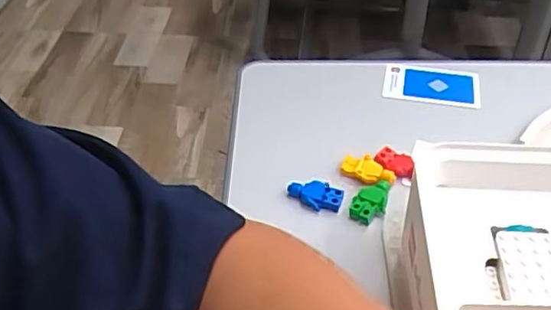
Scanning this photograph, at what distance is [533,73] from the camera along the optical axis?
22.50 inches

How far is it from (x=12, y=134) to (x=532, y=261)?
247 millimetres

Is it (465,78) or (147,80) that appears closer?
(465,78)

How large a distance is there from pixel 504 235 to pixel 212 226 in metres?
0.151

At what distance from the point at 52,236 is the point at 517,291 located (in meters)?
0.214

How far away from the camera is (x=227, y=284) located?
268mm

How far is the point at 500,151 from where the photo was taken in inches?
13.71

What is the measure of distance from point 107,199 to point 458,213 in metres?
0.210

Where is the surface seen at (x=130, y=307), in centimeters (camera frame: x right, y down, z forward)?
(-5.8, 6.1, 24.7)

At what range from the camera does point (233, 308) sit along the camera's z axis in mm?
261

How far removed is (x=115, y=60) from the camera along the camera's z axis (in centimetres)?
180.0

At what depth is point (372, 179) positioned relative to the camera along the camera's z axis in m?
0.439

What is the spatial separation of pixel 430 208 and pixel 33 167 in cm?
22.8

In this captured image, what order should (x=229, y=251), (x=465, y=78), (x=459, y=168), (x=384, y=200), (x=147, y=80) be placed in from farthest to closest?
(x=147, y=80)
(x=465, y=78)
(x=384, y=200)
(x=459, y=168)
(x=229, y=251)

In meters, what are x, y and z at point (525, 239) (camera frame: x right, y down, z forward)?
(0.130, 0.044, 0.309)

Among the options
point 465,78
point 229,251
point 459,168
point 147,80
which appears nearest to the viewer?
point 229,251

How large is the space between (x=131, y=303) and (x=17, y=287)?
0.044 meters

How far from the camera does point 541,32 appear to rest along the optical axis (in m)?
1.184

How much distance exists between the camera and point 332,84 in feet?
1.954

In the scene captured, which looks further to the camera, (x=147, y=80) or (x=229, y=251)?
(x=147, y=80)

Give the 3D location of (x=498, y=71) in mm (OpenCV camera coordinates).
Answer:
(218, -81, 572)

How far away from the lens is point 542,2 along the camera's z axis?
113.0 cm

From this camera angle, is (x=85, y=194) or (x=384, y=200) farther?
(x=384, y=200)
